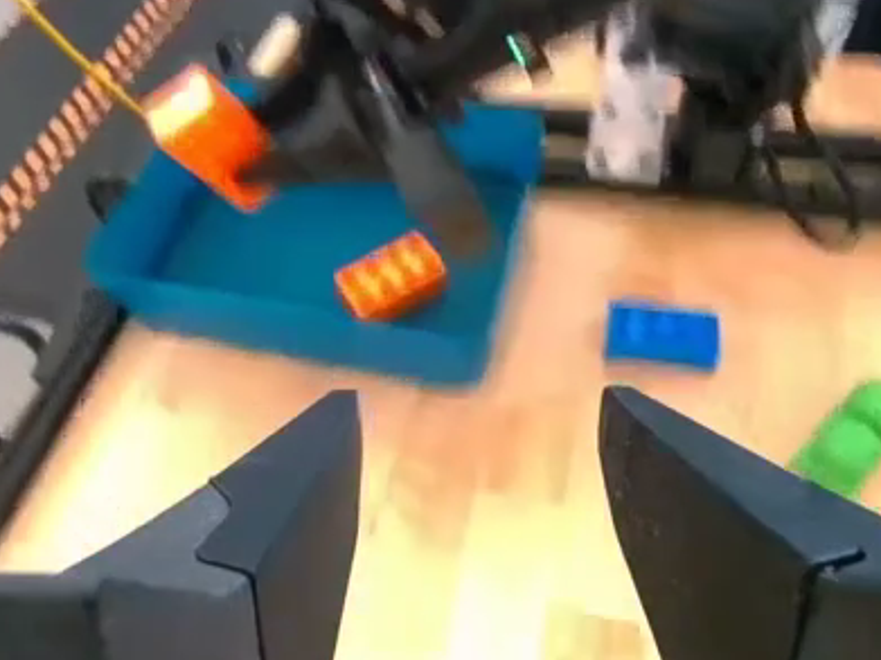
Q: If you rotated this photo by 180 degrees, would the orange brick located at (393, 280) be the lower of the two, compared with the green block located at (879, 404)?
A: Yes
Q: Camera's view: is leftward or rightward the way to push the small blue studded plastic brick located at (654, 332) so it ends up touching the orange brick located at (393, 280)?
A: Leftward
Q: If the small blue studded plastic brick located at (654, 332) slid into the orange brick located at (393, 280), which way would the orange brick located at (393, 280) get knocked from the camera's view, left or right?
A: Left
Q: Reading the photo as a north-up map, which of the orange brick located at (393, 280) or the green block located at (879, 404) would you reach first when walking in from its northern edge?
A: The orange brick
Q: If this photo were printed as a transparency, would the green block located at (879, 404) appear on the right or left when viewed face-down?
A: Left
